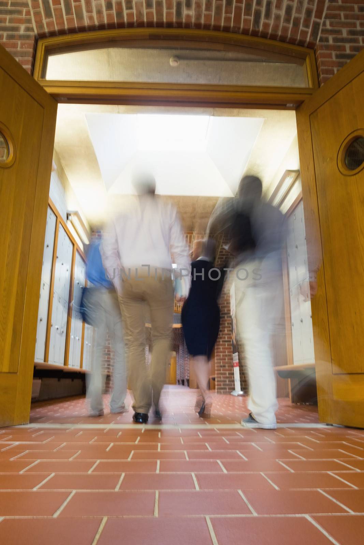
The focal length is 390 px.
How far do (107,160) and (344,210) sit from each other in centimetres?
444

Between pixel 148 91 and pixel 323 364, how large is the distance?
222cm

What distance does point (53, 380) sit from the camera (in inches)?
220

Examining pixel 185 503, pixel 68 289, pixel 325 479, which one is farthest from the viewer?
pixel 68 289

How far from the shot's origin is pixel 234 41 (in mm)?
2953

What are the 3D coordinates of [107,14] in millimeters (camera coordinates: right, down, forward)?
(-541, -1889, 2846)

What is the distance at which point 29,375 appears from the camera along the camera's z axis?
234 centimetres

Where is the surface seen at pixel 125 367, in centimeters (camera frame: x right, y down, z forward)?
(-47, 79, 323)

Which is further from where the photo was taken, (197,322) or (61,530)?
(197,322)

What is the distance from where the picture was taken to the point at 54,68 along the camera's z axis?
2859 millimetres

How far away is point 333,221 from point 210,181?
13.7 feet

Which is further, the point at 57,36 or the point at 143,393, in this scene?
the point at 57,36

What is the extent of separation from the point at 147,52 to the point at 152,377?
2.35 metres

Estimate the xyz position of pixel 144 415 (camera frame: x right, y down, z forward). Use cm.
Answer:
(-23, 87, 238)

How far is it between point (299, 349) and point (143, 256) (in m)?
3.54

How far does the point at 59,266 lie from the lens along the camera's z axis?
5855mm

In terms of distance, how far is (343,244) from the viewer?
2.39 metres

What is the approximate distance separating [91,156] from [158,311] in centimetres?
404

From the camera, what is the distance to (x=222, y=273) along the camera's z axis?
305cm

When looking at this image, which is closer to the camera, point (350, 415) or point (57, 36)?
point (350, 415)

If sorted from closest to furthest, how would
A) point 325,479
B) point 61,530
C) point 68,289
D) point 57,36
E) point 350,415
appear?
point 61,530, point 325,479, point 350,415, point 57,36, point 68,289

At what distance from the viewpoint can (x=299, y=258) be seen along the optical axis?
5375 mm

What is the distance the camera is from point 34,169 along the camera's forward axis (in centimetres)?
254
